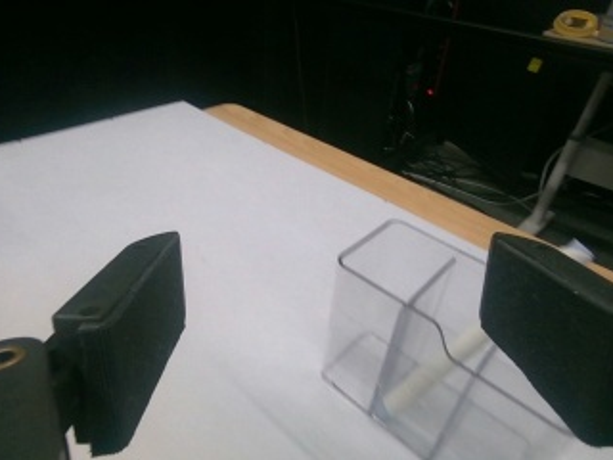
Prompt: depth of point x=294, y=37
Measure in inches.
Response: Roughly 58.6 inches from the viewpoint.

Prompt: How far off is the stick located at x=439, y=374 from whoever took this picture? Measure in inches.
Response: 8.0 inches or so.

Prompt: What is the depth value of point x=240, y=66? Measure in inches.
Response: I'd estimate 55.2 inches.

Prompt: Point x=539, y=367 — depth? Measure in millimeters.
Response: It's 82 millimeters away.

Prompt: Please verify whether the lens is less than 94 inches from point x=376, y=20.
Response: Yep.

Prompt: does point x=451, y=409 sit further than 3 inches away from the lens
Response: Yep.

